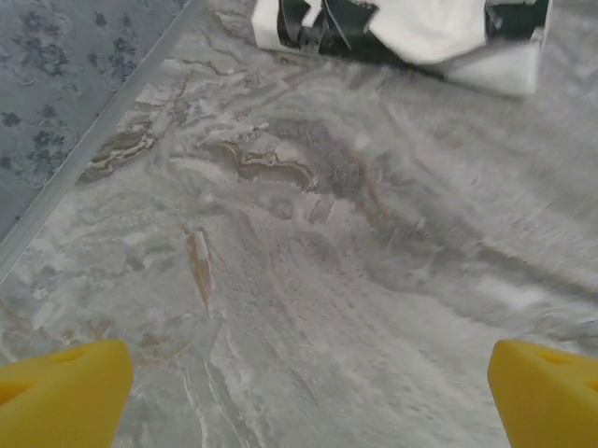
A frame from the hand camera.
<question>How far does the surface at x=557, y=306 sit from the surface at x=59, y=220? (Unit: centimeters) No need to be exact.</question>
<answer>That's roughly 32 centimeters.</answer>
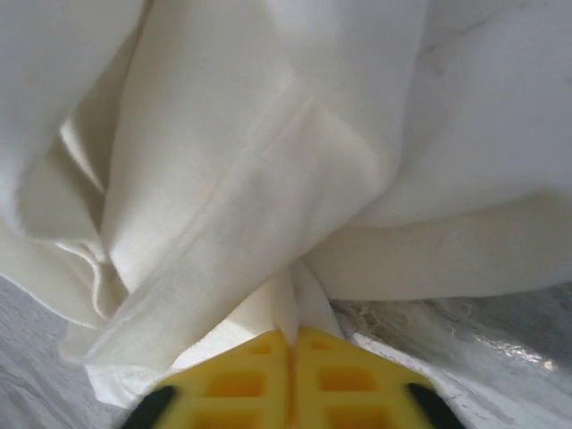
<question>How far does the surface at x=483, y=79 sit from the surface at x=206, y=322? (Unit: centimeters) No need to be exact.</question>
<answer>That's roughly 9 centimeters.</answer>
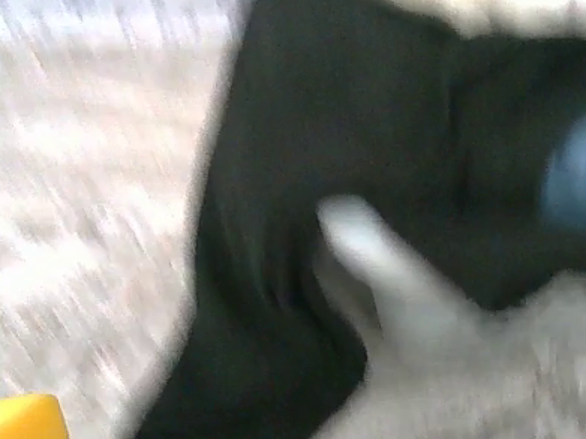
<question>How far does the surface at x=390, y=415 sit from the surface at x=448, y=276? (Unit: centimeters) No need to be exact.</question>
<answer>That's roughly 11 centimeters.</answer>
